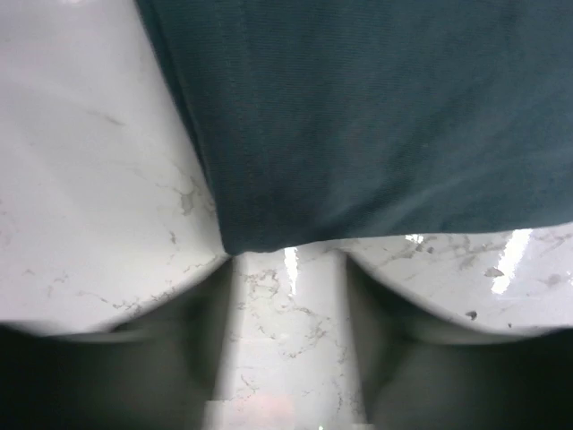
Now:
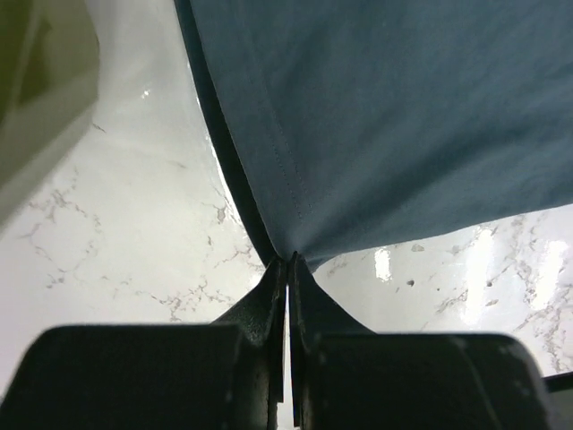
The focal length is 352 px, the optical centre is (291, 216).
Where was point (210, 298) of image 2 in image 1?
hidden
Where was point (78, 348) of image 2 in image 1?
on the gripper
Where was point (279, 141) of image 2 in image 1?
[284, 90]
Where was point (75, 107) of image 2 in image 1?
out of view
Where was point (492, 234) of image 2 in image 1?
out of view
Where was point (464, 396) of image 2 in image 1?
on the gripper
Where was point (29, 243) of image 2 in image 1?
out of view
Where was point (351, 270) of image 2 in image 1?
hidden
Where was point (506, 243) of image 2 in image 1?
out of view
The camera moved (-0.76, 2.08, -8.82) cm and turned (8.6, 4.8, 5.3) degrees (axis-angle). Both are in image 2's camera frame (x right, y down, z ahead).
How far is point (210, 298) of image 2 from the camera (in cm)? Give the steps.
Same point in image 1: hidden, so can't triangulate
Depth by eye ≈ 25.9 cm
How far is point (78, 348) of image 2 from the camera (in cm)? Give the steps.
Same point in image 1: it moves with the camera, so can't triangulate
Depth by eye ≈ 3.3 cm
